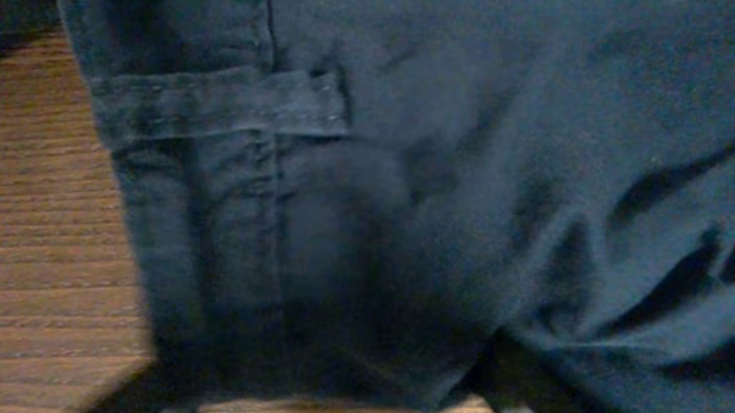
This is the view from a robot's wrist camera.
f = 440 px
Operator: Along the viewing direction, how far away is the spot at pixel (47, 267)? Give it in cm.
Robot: About 11.7 cm
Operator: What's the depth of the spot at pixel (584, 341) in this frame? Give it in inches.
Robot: About 4.4 in
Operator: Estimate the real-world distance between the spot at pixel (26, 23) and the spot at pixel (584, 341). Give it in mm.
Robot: About 168 mm
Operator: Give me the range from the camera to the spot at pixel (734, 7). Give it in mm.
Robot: About 125 mm
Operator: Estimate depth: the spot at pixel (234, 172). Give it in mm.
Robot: About 108 mm
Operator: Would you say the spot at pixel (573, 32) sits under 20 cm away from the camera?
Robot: Yes
